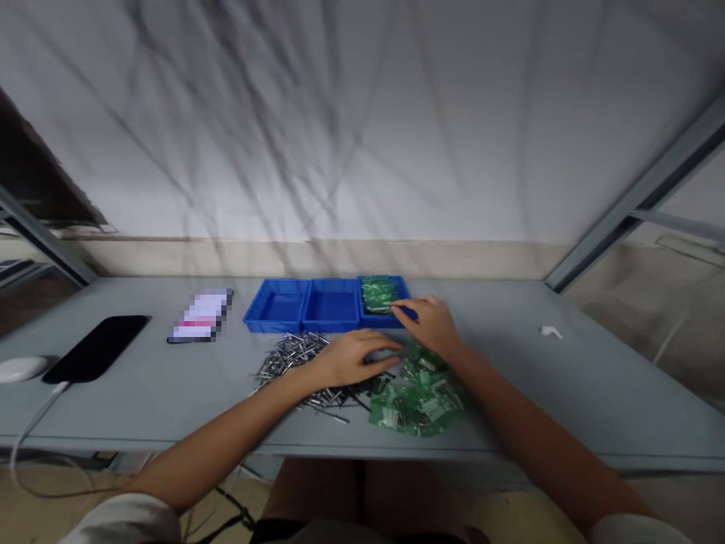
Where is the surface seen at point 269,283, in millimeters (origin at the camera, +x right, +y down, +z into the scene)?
(-196, 31, 464)

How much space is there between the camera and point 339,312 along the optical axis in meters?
0.435

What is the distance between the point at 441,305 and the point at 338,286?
19.9cm

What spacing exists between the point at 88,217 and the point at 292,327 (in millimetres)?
547

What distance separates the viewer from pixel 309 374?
0.285 metres

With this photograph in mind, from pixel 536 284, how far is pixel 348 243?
1.509 feet

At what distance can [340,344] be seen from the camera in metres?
0.307

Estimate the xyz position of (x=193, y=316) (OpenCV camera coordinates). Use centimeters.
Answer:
(-32.6, 11.4, 41.1)

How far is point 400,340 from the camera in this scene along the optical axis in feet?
1.325

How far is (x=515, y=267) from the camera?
0.587m

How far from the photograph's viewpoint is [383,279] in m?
0.495

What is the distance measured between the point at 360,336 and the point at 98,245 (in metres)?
0.674

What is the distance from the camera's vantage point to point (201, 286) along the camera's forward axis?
498mm

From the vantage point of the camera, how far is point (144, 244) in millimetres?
473

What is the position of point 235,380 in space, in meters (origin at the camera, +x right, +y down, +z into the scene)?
(-0.187, 0.210, 0.325)

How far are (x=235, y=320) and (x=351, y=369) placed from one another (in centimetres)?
26.2

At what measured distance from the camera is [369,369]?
0.297 metres

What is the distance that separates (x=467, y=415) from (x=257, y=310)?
365 millimetres
